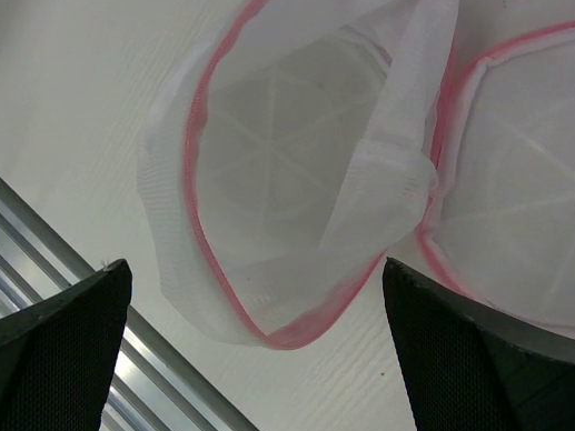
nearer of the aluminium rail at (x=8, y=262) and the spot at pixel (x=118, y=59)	the spot at pixel (x=118, y=59)
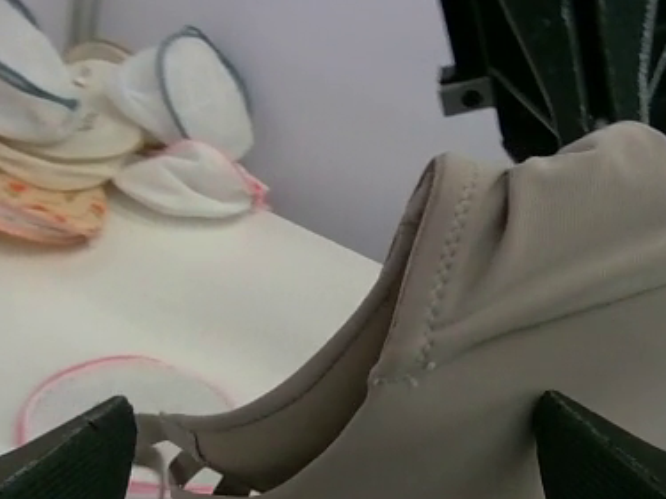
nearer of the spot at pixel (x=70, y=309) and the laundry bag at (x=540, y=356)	the laundry bag at (x=540, y=356)
